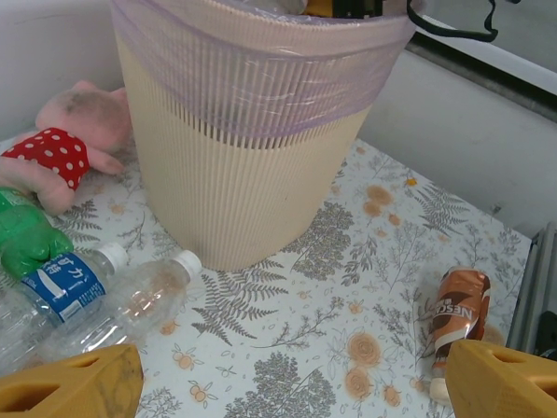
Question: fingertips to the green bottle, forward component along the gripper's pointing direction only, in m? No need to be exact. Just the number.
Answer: 0.24

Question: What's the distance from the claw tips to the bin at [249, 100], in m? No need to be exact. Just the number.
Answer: 0.21

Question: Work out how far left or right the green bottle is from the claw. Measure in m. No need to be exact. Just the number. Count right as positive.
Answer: -0.26

